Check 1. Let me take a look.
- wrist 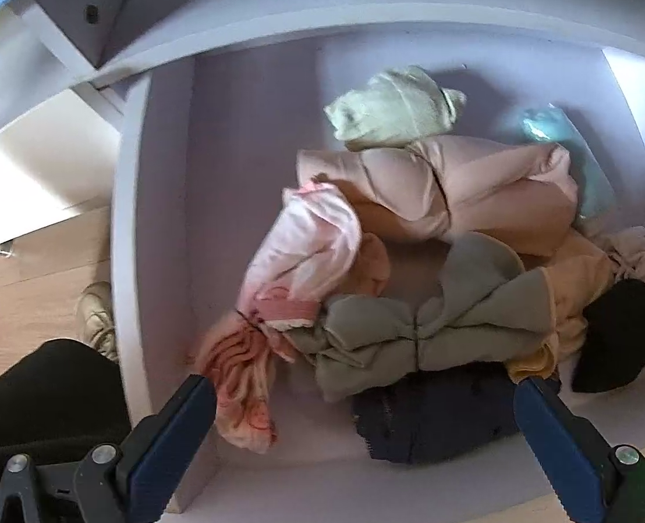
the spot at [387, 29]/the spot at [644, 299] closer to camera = spot at [644, 299]
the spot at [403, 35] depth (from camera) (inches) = 10.9
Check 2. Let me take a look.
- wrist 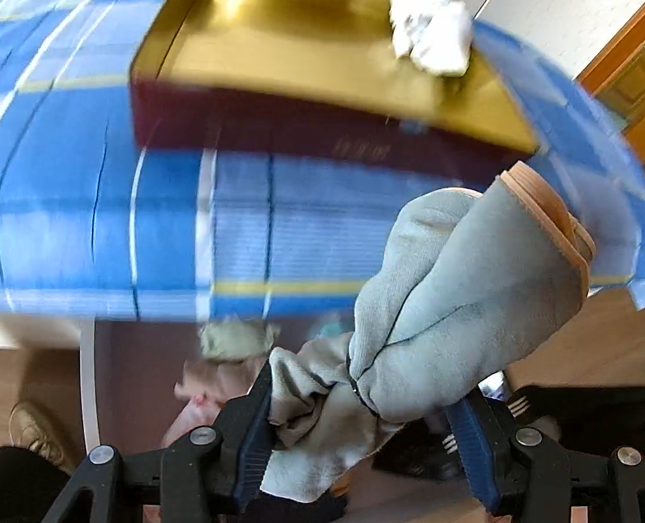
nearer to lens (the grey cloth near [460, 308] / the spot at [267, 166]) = grey cloth near [460, 308]
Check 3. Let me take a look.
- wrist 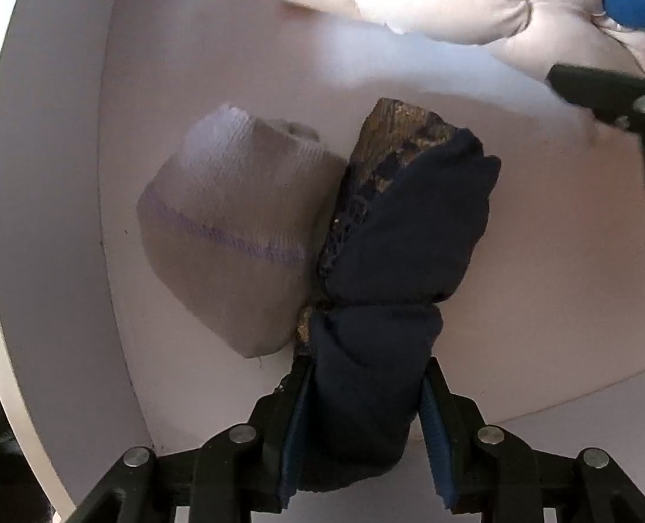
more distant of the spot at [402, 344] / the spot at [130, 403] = spot at [130, 403]
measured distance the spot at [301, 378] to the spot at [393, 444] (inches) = 1.4
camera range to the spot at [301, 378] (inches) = 3.9
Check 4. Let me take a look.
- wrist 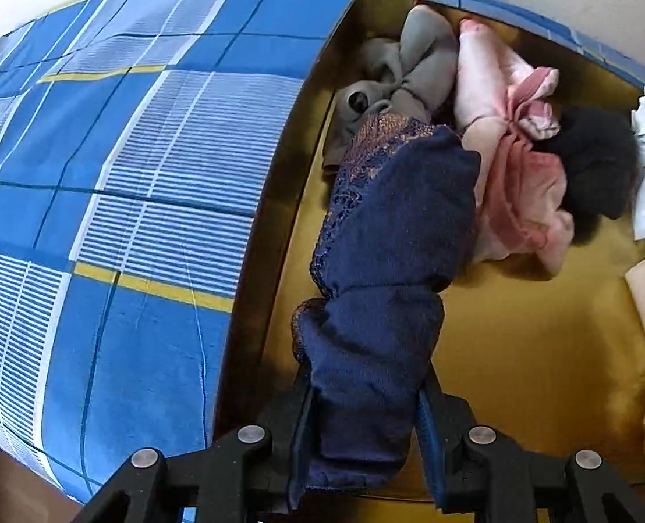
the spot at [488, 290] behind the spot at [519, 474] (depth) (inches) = 4.3
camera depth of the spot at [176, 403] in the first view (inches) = 3.5
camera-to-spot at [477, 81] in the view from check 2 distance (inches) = 11.2
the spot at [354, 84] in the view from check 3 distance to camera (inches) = 5.9
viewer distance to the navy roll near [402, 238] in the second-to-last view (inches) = 3.6
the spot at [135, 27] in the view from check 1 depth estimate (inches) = 7.3
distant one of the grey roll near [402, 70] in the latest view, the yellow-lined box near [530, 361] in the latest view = grey roll
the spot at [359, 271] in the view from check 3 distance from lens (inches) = 3.7
